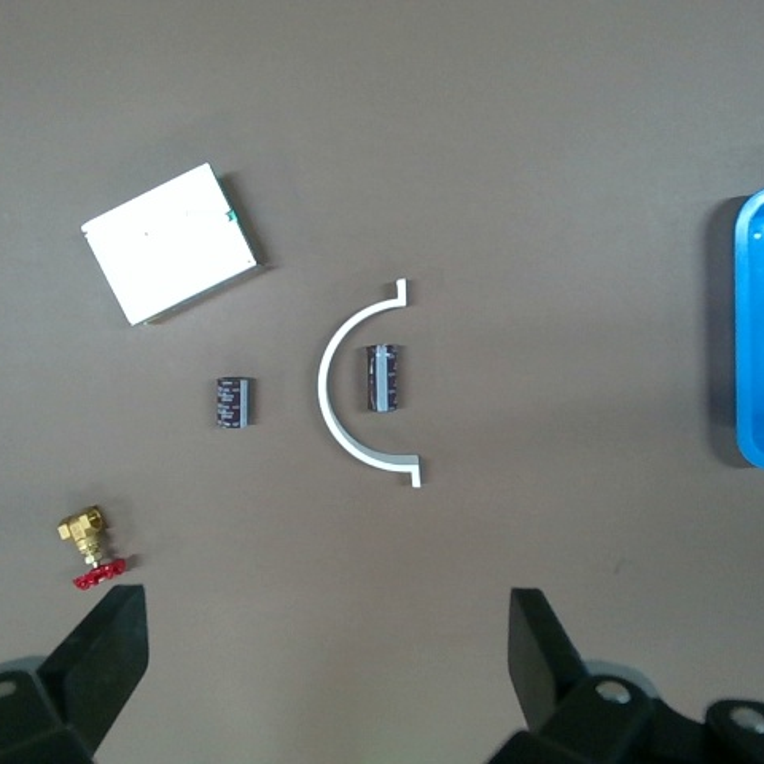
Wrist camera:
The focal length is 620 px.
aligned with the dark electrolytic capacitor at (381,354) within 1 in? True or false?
false
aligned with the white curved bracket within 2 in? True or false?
false
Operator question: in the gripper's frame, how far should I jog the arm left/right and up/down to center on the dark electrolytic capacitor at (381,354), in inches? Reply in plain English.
Go 0.9 in to the right and 2.3 in up.
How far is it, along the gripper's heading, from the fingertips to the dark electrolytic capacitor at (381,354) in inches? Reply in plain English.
16.4 in in the pointing direction.
